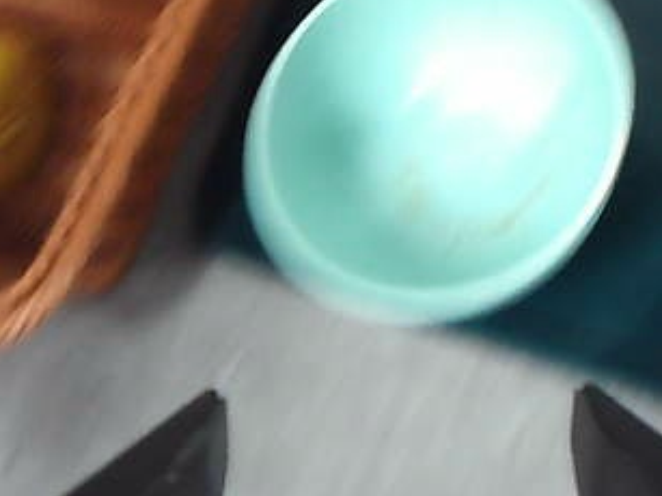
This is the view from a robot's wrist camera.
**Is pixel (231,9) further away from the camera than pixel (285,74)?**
Yep.

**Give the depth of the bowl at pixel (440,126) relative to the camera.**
The bowl at pixel (440,126) sits about 352 millimeters away.

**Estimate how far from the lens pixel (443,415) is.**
The depth is 330 millimeters.

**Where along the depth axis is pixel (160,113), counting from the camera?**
The depth is 367 millimeters.

